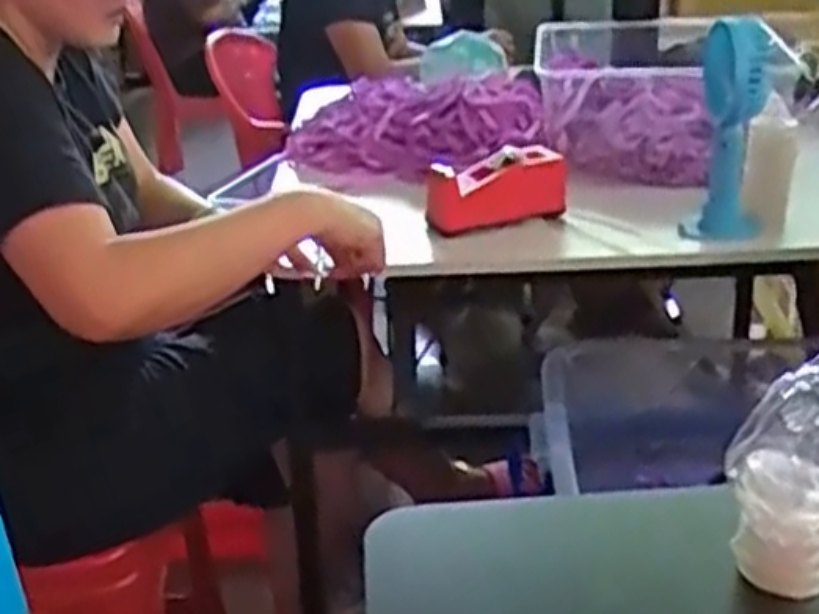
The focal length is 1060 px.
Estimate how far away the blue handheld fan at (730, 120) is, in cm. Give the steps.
Opposite edges: (734, 18), (717, 241)
True span ≈ 23.9 cm
Apparent span = sqrt((734 - 717)^2 + (241 - 18)^2) = 224 px
Distance = focal length * true span / apparent span = 1060 * 23.9 / 224 = 113.1 cm
